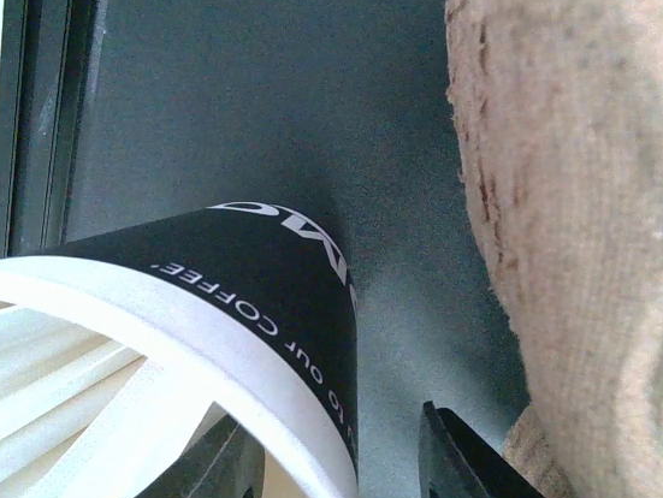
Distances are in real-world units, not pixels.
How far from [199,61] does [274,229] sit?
6.3cm

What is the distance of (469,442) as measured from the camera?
0.072m

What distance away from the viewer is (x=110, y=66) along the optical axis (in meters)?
0.153

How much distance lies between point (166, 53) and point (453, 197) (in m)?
0.099

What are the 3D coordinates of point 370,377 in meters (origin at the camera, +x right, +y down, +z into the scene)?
(0.014, 0.046, 0.168)

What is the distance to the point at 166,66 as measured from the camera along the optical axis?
5.88 inches

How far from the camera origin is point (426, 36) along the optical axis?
0.445 ft

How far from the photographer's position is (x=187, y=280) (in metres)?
0.068

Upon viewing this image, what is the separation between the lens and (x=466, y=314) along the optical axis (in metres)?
0.156

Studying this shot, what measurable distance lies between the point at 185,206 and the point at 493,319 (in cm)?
11.1

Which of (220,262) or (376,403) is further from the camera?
(376,403)

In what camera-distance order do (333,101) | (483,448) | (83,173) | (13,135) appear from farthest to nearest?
(13,135), (83,173), (333,101), (483,448)

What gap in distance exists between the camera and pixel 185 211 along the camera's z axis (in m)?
0.162

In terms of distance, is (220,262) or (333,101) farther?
(333,101)

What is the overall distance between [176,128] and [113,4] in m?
0.040

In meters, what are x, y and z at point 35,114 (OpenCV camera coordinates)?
(-0.109, -0.049, 0.176)

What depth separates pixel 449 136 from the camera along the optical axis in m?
0.142
